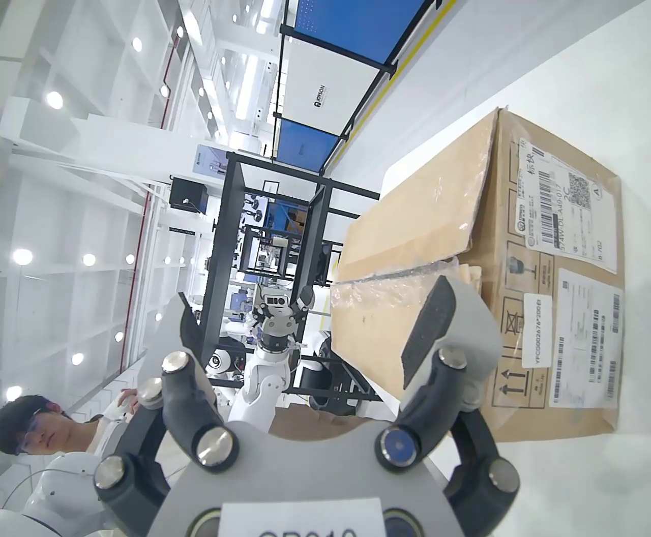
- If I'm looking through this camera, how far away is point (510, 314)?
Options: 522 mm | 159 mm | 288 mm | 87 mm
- 159 mm
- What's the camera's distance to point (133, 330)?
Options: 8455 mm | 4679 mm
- 4679 mm
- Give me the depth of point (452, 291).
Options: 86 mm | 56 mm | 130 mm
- 86 mm
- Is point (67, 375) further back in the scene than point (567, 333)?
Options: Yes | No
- Yes
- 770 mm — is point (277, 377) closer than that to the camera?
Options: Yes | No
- Yes
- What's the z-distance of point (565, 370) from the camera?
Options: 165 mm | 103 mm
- 165 mm
